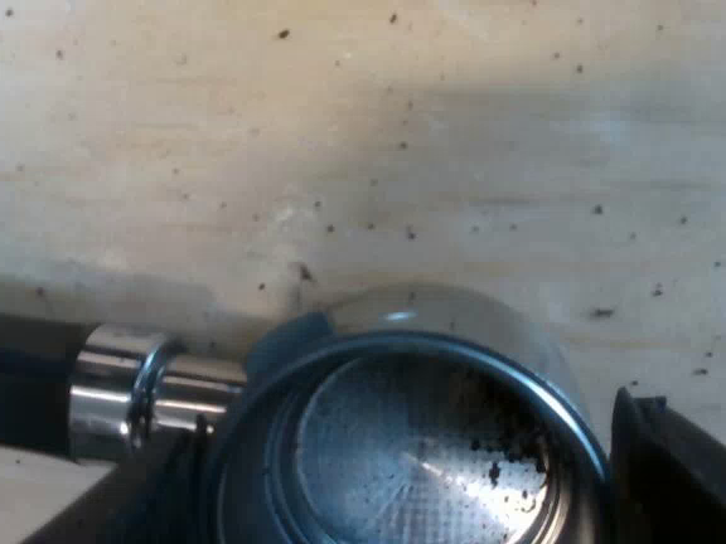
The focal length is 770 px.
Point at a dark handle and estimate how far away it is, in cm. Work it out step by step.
Location: (30, 353)
Edge pixels: (15, 446), (38, 320)
Apparent span = sqrt((38 - 15)^2 + (446 - 320)^2) = 128 px
True span ≈ 2.3 cm
Distance = focal length * true span / apparent span = 770 * 2.3 / 128 = 13.8 cm
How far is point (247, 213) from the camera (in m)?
0.138
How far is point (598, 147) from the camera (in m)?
0.123
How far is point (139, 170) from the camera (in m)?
0.140
